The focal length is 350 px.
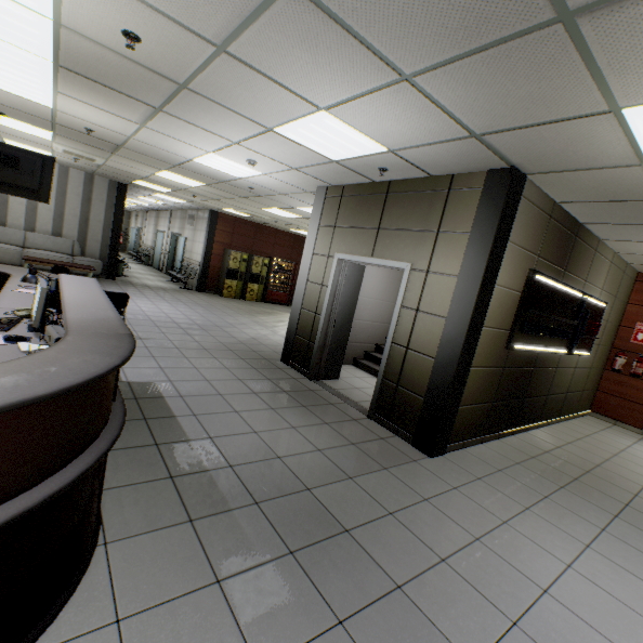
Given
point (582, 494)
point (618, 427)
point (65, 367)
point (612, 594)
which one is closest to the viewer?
point (65, 367)

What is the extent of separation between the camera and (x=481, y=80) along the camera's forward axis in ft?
7.76

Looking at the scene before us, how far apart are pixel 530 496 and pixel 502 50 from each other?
13.1ft

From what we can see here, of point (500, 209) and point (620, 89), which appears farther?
point (500, 209)

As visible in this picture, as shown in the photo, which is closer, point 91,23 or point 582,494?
point 91,23

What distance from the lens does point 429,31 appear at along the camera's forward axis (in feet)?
6.66

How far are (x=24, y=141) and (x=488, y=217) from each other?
10.2m

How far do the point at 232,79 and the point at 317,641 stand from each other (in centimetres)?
406

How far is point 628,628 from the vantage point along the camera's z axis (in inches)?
90.1

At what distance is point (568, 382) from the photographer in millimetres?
6603

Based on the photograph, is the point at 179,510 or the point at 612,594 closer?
the point at 179,510

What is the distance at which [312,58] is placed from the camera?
2.52 metres

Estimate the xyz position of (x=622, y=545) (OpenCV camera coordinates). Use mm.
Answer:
(2753, 2045, 3211)

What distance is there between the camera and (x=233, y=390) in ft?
15.5

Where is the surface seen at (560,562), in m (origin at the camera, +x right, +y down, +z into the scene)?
(1.89, 1.91, 2.77)

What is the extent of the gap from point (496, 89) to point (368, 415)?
3791mm

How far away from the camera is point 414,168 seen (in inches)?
168

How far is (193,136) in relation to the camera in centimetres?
493

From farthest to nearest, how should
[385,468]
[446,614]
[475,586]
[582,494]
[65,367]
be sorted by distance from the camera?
[582,494] > [385,468] > [475,586] > [446,614] > [65,367]

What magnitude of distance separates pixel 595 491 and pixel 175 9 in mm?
6175

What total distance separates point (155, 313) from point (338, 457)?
21.4 ft

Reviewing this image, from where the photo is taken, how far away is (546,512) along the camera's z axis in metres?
3.46

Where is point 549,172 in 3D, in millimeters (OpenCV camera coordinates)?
(2324, -1521, 3598)
